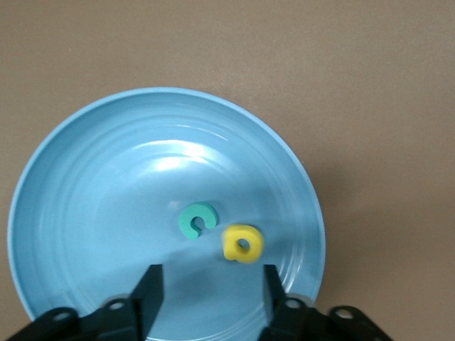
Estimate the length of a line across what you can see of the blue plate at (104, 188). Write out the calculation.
True size ~ 18.8 cm
Edge pixels: (11, 211), (321, 215)
Size in the image = sqrt((321 - 11)**2 + (215 - 211)**2) = 310 px
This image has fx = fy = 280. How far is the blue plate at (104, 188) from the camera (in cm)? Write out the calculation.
Depth = focal length * true size / size in the image = 280 * 18.8 / 310 = 17.0 cm
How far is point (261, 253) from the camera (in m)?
0.186
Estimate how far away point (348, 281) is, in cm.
19.5
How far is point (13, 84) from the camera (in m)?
0.186
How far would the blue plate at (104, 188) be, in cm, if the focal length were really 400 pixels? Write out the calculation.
Depth = focal length * true size / size in the image = 400 * 18.8 / 310 = 24.3 cm
